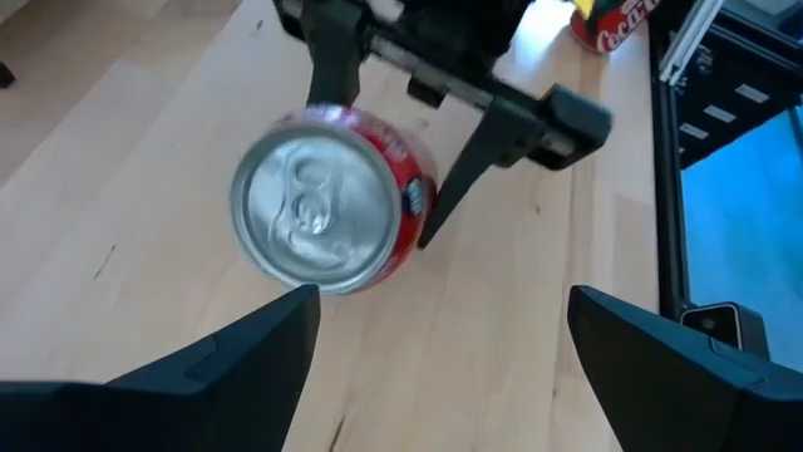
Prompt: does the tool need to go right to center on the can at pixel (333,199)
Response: nope

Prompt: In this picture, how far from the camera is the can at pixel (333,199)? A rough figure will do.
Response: 15 centimeters

